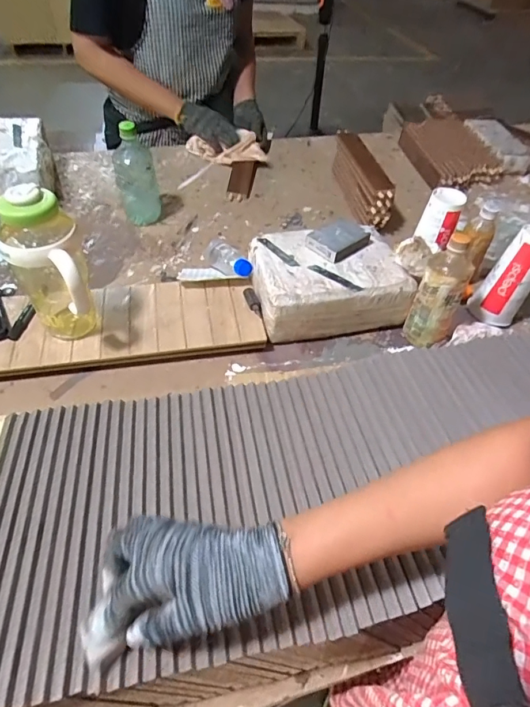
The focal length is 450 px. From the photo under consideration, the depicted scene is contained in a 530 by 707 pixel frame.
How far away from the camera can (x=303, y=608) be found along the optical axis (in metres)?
0.39

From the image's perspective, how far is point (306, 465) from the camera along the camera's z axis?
0.50 m

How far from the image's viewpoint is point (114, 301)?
78.5 centimetres

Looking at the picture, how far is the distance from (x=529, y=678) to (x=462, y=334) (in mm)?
651

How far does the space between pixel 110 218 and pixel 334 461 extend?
2.583 feet

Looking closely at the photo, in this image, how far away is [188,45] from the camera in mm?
1152

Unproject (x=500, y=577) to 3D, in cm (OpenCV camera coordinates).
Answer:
(11.0, 10.5, 20.8)

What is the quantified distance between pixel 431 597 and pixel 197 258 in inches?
29.78

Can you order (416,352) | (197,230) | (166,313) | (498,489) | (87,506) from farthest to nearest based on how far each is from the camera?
(197,230) → (166,313) → (416,352) → (87,506) → (498,489)

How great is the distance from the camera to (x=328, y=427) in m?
0.54

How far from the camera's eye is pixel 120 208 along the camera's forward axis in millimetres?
1021

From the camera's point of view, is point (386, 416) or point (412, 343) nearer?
point (386, 416)

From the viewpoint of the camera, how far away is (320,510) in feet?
1.15

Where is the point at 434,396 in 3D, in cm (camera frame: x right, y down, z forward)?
(22.3, 5.6, 58.6)

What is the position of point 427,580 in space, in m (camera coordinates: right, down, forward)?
(0.148, 0.208, 0.408)

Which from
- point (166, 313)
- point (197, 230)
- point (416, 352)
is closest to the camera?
point (416, 352)

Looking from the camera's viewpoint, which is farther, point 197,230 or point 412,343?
point 197,230

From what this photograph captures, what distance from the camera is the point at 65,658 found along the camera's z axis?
0.36 meters

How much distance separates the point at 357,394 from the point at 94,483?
33.2 cm

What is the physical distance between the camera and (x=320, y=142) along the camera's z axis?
1288mm

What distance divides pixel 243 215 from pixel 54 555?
2.730 ft

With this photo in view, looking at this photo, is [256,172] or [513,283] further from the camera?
[256,172]

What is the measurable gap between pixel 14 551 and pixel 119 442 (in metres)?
0.15
